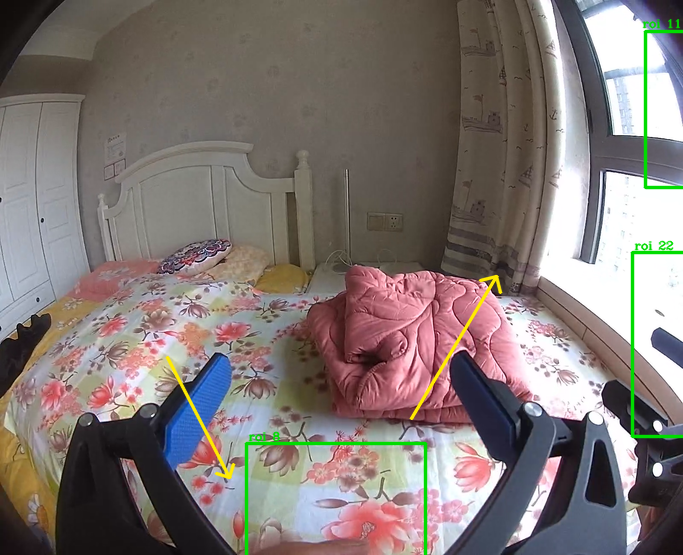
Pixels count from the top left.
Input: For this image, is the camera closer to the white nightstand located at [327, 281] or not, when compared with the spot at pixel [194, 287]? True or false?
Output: false
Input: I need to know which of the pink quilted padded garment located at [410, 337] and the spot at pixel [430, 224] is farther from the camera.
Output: the spot at pixel [430, 224]
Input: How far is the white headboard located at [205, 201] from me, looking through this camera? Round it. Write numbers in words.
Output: one hundred twenty-one centimetres
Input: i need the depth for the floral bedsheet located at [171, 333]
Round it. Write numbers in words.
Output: forty-two centimetres
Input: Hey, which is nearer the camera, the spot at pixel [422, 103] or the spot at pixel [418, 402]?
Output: the spot at pixel [418, 402]
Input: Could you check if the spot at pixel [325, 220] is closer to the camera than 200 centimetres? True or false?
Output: true
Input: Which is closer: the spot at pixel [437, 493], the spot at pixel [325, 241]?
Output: the spot at pixel [437, 493]
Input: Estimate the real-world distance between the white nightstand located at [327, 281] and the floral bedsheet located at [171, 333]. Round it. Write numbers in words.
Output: seventy-three centimetres
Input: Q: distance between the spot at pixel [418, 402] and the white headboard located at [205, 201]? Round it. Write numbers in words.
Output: one hundred thirty-six centimetres
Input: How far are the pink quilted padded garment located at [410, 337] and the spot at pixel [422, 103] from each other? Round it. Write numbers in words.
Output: one hundred nineteen centimetres
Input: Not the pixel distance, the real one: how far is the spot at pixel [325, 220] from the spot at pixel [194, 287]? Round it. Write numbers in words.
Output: eighty centimetres
